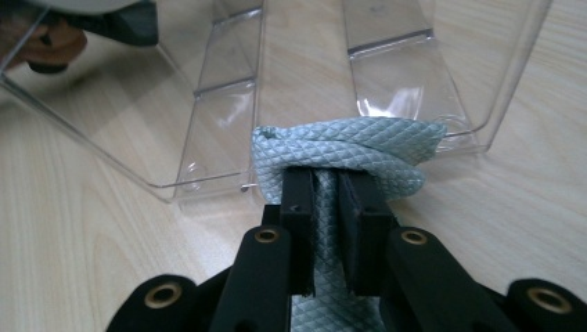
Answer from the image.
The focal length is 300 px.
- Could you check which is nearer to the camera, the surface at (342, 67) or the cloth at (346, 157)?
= cloth at (346, 157)
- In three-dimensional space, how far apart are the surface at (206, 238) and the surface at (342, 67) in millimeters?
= 119
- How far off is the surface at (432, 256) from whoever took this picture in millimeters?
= 61
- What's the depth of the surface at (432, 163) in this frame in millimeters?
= 127
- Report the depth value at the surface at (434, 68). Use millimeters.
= 156
